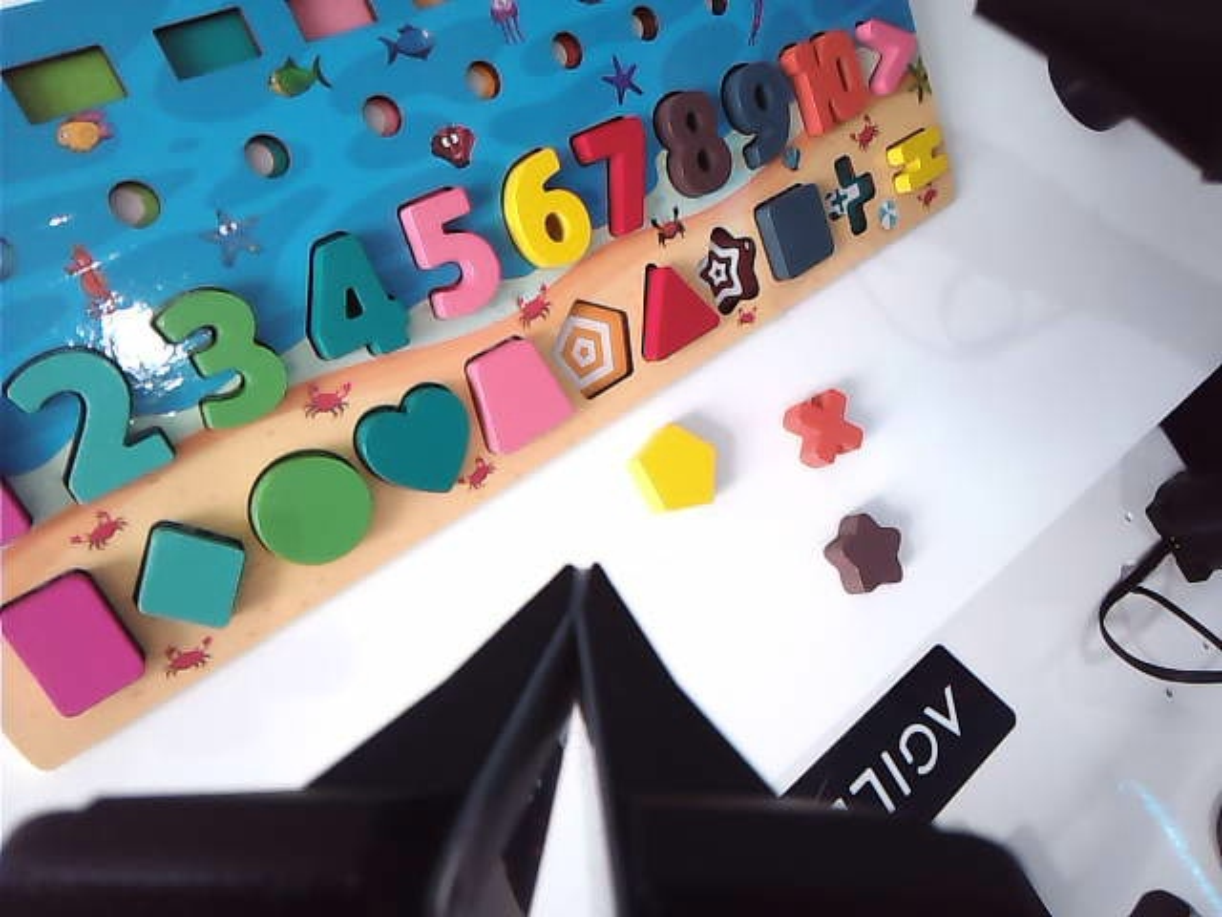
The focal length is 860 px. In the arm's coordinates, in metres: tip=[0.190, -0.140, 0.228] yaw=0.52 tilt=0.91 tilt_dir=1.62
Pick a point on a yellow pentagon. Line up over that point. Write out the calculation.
Yellow pentagon: at (673, 469)
Where the gripper would land: (378, 673)
Error right in the image ≈ 0.102 m
Error up in the image ≈ 0.078 m
Image right, in the arm's axes = (cos(yaw), sin(yaw)) = (cos(0.52), sin(0.52)) = (0.868, 0.497)
Image up, in the arm's axes = (-sin(yaw), cos(yaw)) = (-0.497, 0.868)
Move = error right * image right + error up * image up = 0.102 * (0.868, 0.497) + 0.078 * (-0.497, 0.868) = (0.050, 0.118) m
New position = tip + move = (0.190, -0.140) + (0.050, 0.118) = (0.240, -0.022) m
Length of the move = sqrt(0.050^2 + 0.118^2) = 0.128 m
Lined up already (within 0.02 m)? 0.128 >= 0.02, so no
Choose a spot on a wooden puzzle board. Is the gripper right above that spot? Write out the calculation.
Wooden puzzle board: at (201, 491)
Where the gripper would land: (378, 673)
Error right in the image ≈ -0.059 m
Error up in the image ≈ 0.049 m
Image right, in the arm's axes = (cos(yaw), sin(yaw)) = (cos(0.52), sin(0.52)) = (0.868, 0.497)
Image up, in the arm's axes = (-sin(yaw), cos(yaw)) = (-0.497, 0.868)
Move = error right * image right + error up * image up = -0.059 * (0.868, 0.497) + 0.049 * (-0.497, 0.868) = (-0.076, 0.013) m
New position = tip + move = (0.190, -0.140) + (-0.076, 0.013) = (0.114, -0.127) m
Length of the move = sqrt((-0.076)^2 + 0.013^2) = 0.077 m
Lined up (within 0.02 m)? 0.077 >= 0.02, so no
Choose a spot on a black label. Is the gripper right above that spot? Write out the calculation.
Black label: at (923, 740)
Where the gripper would land: (378, 673)
Error right in the image ≈ 0.272 m
Error up in the image ≈ -0.022 m
Image right, in the arm's axes = (cos(yaw), sin(yaw)) = (cos(0.52), sin(0.52)) = (0.868, 0.497)
Image up, in the arm's axes = (-sin(yaw), cos(yaw)) = (-0.497, 0.868)
Move = error right * image right + error up * image up = 0.272 * (0.868, 0.497) + (-0.022) * (-0.497, 0.868) = (0.247, 0.116) m
New position = tip + move = (0.190, -0.140) + (0.247, 0.116) = (0.437, -0.024) m
Length of the move = sqrt(0.247^2 + 0.116^2) = 0.273 m
Lined up (within 0.02 m)? 0.273 >= 0.02, so no
